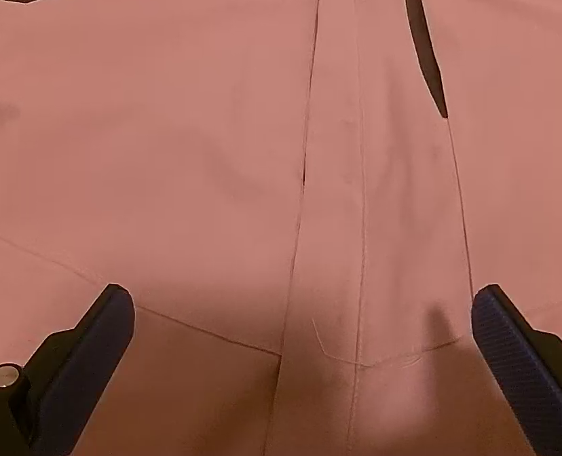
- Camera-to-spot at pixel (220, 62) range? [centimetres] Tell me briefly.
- Around 21.5 centimeters.
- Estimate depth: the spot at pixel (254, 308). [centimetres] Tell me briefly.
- Looks like 15.9 centimeters.
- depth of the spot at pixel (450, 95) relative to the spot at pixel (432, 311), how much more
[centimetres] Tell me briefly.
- 4.8 centimeters, approximately.
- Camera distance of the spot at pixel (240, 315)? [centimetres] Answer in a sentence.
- It's roughly 15.8 centimeters from the lens.
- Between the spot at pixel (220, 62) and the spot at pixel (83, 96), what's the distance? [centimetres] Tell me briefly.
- Around 7.8 centimeters.
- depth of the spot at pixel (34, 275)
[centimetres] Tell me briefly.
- About 16.3 centimeters.
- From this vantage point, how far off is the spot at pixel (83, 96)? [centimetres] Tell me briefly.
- 19.3 centimeters or so.
